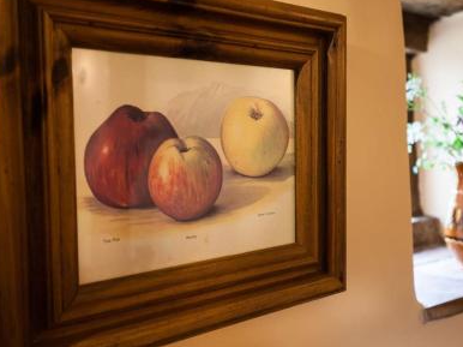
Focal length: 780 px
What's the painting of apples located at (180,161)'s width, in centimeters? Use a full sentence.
From the image, the width of the painting of apples located at (180,161) is estimated at 25.0 centimeters.
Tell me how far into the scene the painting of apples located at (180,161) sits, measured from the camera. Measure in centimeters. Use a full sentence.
Measured from the camera, the painting of apples located at (180,161) is 87.7 centimeters away.
